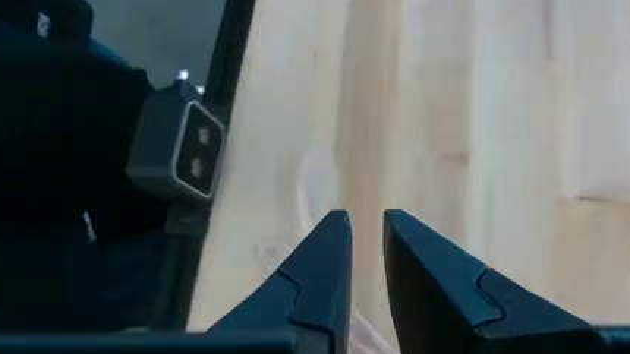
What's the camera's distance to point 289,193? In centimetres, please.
27.0cm.
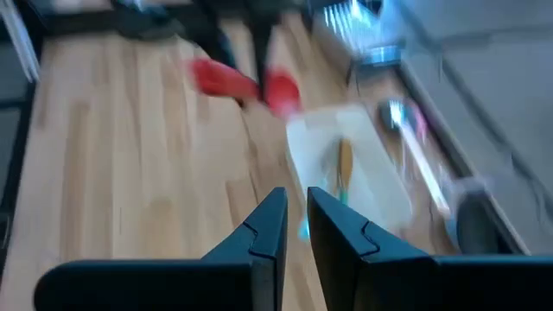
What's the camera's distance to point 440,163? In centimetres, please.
50.8cm.
